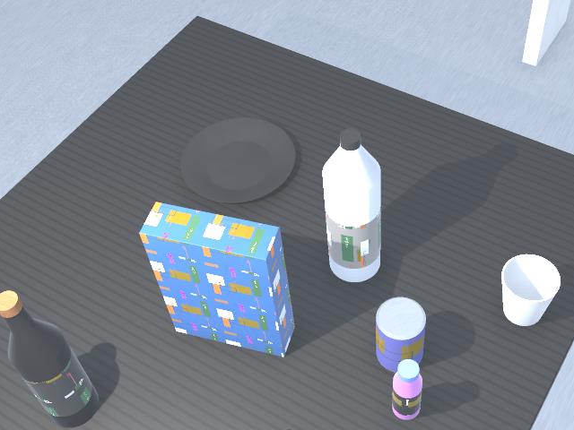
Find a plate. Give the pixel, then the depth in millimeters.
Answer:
(238,159), 1578 millimeters

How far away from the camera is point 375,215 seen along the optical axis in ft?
4.157

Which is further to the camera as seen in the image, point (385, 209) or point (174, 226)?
point (385, 209)

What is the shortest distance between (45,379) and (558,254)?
84.6 cm

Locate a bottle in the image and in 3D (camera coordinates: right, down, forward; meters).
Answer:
(352, 210), at (0.099, -0.007, 1.232)

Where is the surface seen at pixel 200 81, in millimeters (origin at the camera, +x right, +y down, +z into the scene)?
(-182, -282, 1733)

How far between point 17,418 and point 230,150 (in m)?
0.621

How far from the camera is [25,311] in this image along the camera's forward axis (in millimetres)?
1079

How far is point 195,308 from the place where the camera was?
1271mm

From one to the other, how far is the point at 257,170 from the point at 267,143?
0.222 ft

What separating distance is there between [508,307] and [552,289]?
0.073 m

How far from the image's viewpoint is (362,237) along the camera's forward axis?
4.230ft

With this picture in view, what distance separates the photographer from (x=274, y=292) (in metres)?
1.175

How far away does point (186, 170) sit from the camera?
61.04 inches

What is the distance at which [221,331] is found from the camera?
1.306m

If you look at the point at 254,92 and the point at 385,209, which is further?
the point at 254,92

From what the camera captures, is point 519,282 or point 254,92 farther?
point 254,92

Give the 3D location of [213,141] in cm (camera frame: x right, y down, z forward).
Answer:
(-14.2, -14.2, 160.5)

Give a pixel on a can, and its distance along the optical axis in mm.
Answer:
(399,332), 1191 mm

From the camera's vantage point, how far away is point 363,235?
1285 mm

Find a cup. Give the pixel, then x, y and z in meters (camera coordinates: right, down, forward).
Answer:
[528,285], at (0.393, 0.115, 1.320)
